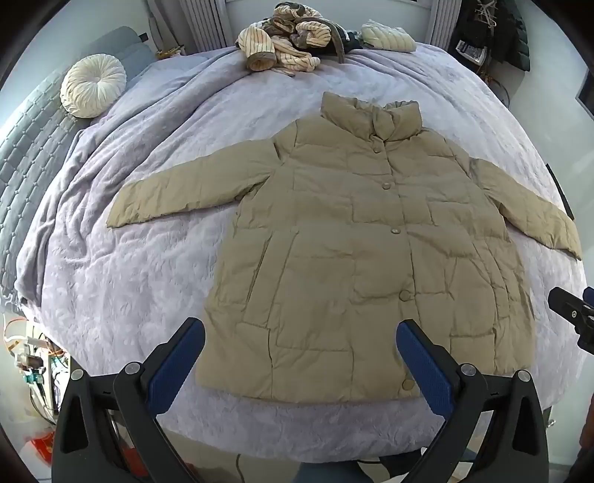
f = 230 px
1. Please report the distance between the lens and pixel (365, 357).
A) 23.1 cm B) 47.9 cm C) 99.2 cm
A
2. Please report the distance between the lens and pixel (421, 321).
A) 13.4 cm B) 7.4 cm C) 24.5 cm
C
3. Please report the distance between the lens and pixel (421, 185).
A) 35.7 cm B) 63.4 cm
A
